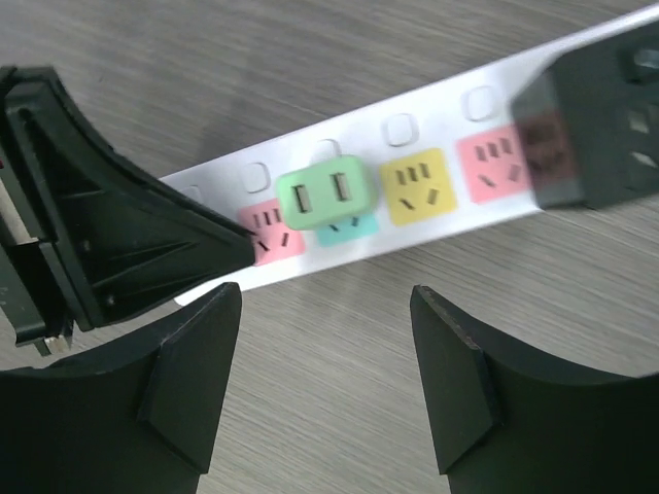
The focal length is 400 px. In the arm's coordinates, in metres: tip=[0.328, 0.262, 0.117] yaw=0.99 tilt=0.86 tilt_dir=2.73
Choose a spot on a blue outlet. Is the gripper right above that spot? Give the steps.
Blue outlet: at (357, 226)
Going straight down, the gripper lands at: (358, 271)
Gap right in the image ≈ 0.003 m
Gap up in the image ≈ 0.026 m
Image right, in the arm's axes = (cos(yaw), sin(yaw)) = (cos(0.99), sin(0.99)) = (0.549, 0.836)
Image up, in the arm's axes = (-sin(yaw), cos(yaw)) = (-0.836, 0.549)
Move = gap right × image right + gap up × image up = 0.003 × (0.549, 0.836) + 0.026 × (-0.836, 0.549) = (-0.020, 0.017) m
New position = tip + move = (0.328, 0.262) + (-0.020, 0.017) = (0.308, 0.279) m
Distance to move = √((-0.020)² + 0.017²) = 0.026 m
Lined up (within 0.02 m)? 0.026 ≥ 0.02, so no
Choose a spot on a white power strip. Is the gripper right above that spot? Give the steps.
White power strip: at (458, 115)
Going straight down, the gripper lands at: (358, 271)
Gap right in the image ≈ 0.055 m
Gap up in the image ≈ 0.083 m
Image right, in the arm's axes = (cos(yaw), sin(yaw)) = (cos(0.99), sin(0.99)) = (0.549, 0.836)
Image up, in the arm's axes = (-sin(yaw), cos(yaw)) = (-0.836, 0.549)
Move = gap right × image right + gap up × image up = 0.055 × (0.549, 0.836) + 0.083 × (-0.836, 0.549) = (-0.039, 0.092) m
New position = tip + move = (0.328, 0.262) + (-0.039, 0.092) = (0.289, 0.354) m
Distance to move = √((-0.039)² + 0.092²) = 0.100 m
Lined up (within 0.02 m)? 0.100 ≥ 0.02, so no
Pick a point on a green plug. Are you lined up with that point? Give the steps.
Green plug: at (333, 190)
Going straight down, the gripper lands at: (358, 271)
Gap right in the image ≈ -0.002 m
Gap up in the image ≈ 0.041 m
Image right, in the arm's axes = (cos(yaw), sin(yaw)) = (cos(0.99), sin(0.99)) = (0.549, 0.836)
Image up, in the arm's axes = (-sin(yaw), cos(yaw)) = (-0.836, 0.549)
Move = gap right × image right + gap up × image up = -0.002 × (0.549, 0.836) + 0.041 × (-0.836, 0.549) = (-0.035, 0.021) m
New position = tip + move = (0.328, 0.262) + (-0.035, 0.021) = (0.293, 0.283) m
Distance to move = √((-0.035)² + 0.021²) = 0.041 m
Lined up (within 0.02 m)? 0.041 ≥ 0.02, so no
